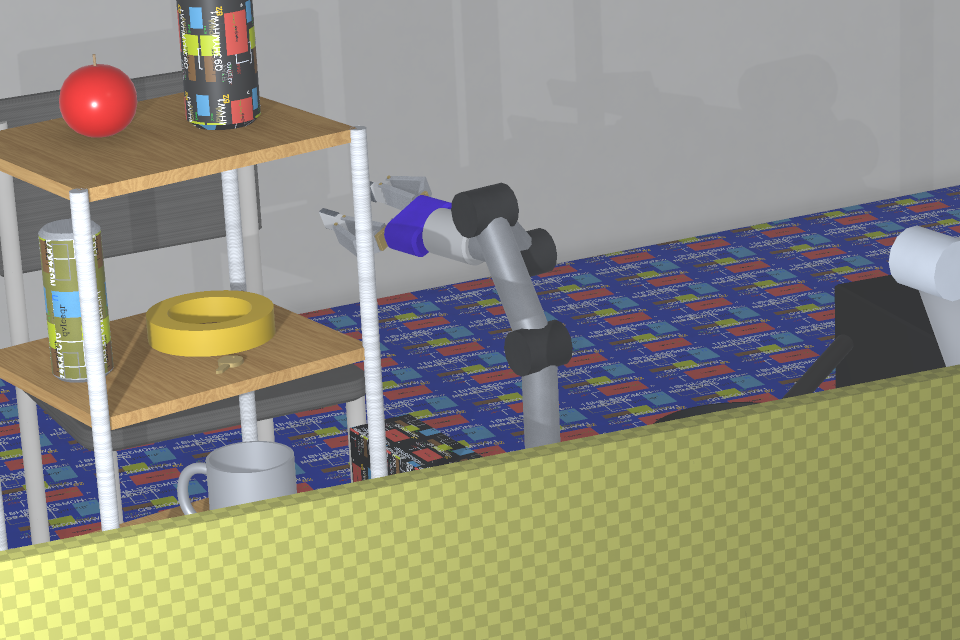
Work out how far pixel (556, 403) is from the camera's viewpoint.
327 cm
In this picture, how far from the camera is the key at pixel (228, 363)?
251 cm
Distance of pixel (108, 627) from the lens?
202 cm
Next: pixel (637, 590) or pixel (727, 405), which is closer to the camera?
Pixel (637, 590)
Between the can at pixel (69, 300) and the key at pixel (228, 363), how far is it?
15 cm
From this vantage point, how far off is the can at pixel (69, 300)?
246 cm
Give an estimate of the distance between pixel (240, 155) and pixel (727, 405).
94 cm
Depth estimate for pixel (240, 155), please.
242 cm
